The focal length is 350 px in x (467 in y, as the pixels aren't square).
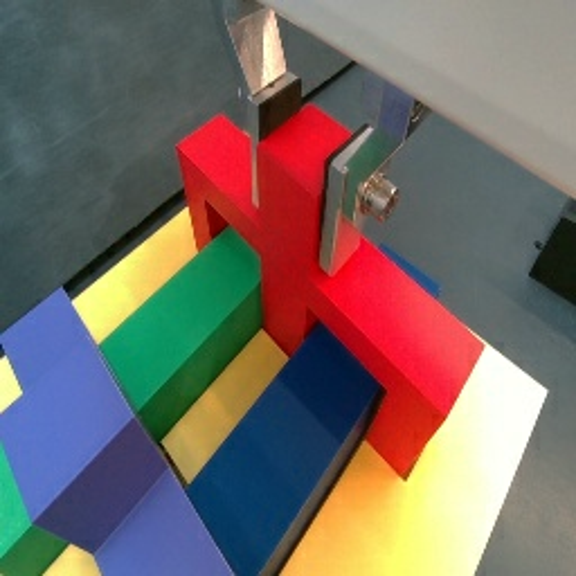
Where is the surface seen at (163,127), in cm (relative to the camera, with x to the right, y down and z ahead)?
(-11.1, -11.5, 32.9)

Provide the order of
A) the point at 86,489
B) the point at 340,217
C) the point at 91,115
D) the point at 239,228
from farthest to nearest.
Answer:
the point at 91,115 > the point at 239,228 > the point at 340,217 > the point at 86,489

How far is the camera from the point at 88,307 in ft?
0.709

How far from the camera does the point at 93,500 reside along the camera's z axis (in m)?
0.103

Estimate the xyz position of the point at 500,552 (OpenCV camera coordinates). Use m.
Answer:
(0.121, 0.108, 0.192)

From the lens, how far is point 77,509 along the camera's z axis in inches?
3.90

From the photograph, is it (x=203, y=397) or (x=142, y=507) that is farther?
(x=203, y=397)

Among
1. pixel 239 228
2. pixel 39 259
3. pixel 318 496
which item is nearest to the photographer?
pixel 318 496

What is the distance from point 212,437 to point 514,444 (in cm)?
14.6

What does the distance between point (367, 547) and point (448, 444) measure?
0.055m

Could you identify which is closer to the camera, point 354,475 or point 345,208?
point 345,208

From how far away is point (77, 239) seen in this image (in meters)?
0.292

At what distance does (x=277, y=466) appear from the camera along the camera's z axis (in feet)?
0.451

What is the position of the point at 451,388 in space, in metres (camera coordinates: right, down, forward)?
(0.060, 0.026, 0.124)

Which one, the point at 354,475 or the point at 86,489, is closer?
the point at 86,489

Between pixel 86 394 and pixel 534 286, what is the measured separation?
315 mm

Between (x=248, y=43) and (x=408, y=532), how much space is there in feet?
0.524

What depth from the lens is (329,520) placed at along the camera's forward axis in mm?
155

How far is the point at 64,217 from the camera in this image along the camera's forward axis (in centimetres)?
28.7

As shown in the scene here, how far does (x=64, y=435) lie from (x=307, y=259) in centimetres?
9.1

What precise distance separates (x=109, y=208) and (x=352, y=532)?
0.888 ft

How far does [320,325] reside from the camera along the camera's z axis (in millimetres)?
168

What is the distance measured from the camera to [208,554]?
0.369ft
